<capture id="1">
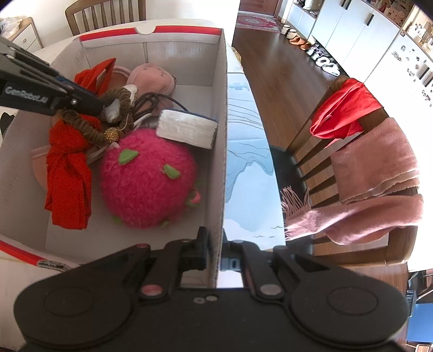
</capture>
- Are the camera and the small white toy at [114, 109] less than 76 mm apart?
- No.
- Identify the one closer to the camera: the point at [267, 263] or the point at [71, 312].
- The point at [71, 312].
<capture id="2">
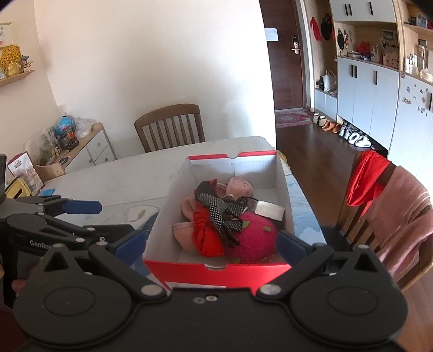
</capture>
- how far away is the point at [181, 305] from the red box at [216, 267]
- Around 199 mm.
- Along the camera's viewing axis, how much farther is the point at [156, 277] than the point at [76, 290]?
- Around 226 mm.
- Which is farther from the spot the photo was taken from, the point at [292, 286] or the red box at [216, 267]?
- The red box at [216, 267].
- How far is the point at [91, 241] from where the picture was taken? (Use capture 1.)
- Around 178 mm.
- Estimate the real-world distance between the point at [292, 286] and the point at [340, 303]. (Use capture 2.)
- Around 18 mm.
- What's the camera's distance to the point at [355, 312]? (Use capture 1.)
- Around 39 mm.
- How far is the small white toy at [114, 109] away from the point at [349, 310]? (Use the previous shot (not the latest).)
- Around 240 mm.
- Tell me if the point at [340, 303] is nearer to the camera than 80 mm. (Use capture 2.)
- Yes.
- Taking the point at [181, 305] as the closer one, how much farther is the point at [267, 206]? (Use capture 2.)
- Around 281 mm.
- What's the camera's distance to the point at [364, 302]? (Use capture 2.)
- Around 42 mm.
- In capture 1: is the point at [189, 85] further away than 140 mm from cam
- Yes.
